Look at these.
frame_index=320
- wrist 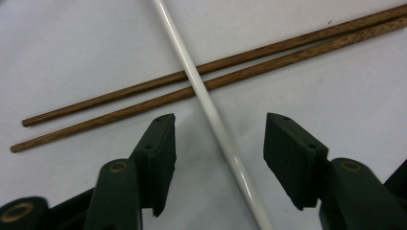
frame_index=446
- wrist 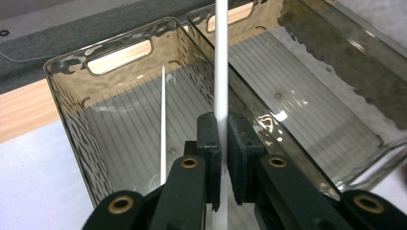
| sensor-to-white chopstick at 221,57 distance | 85 mm |
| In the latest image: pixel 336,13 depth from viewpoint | 280 mm |
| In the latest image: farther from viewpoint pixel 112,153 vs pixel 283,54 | pixel 283,54 |
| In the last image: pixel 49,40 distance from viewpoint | 1173 mm |
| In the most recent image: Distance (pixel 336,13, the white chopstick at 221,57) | 285 mm |
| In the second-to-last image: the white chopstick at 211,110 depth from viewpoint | 125 mm |
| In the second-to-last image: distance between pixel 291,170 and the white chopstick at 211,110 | 59 mm |
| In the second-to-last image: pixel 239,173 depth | 127 mm |
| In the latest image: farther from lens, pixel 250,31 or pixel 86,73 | pixel 250,31 |
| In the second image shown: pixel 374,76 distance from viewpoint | 244 mm |
